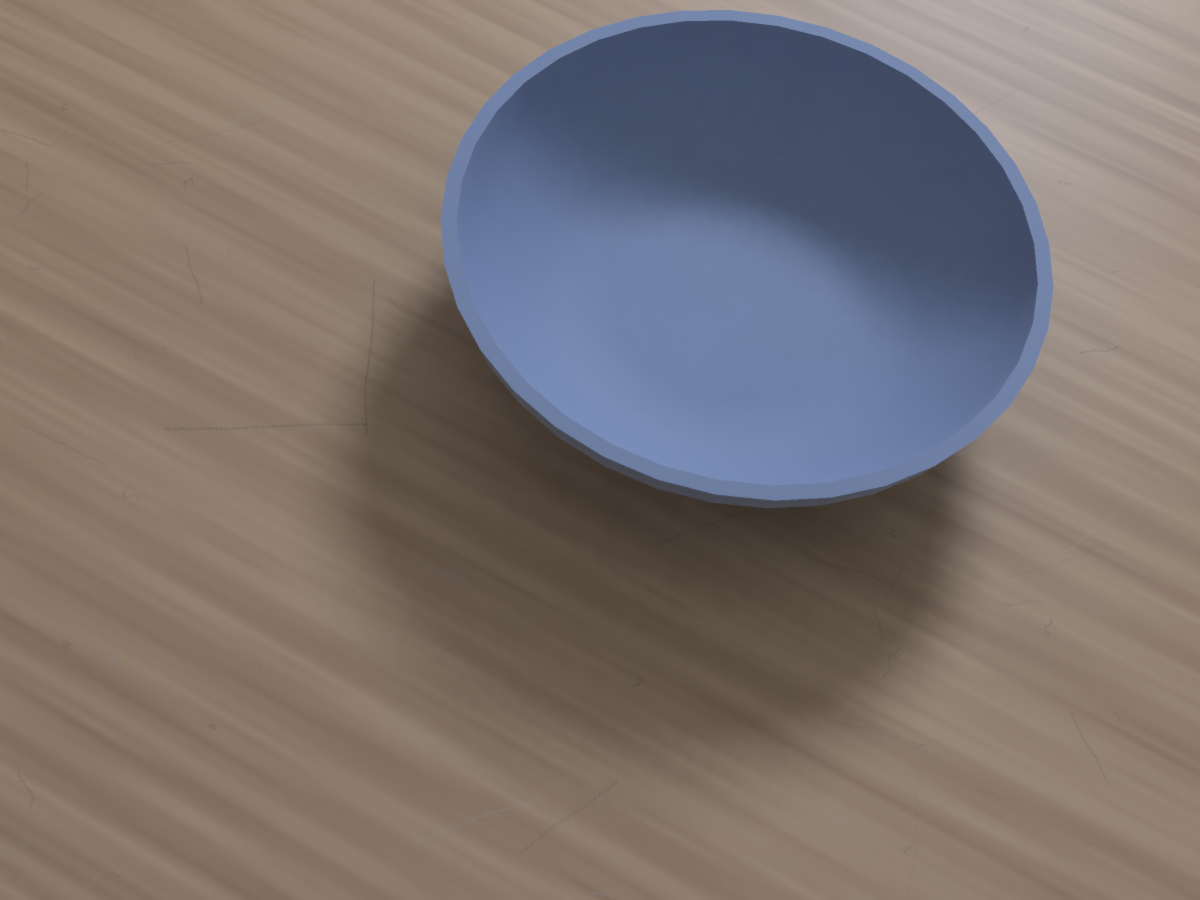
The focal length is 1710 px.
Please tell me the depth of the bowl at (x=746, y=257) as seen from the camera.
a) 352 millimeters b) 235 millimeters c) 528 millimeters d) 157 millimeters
a

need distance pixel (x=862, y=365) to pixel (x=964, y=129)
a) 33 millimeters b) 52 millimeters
b

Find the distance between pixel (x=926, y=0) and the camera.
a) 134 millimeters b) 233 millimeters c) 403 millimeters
c

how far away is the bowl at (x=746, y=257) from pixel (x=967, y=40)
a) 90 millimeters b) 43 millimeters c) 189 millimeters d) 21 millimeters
a

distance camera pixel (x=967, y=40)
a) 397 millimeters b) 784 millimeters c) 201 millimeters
a

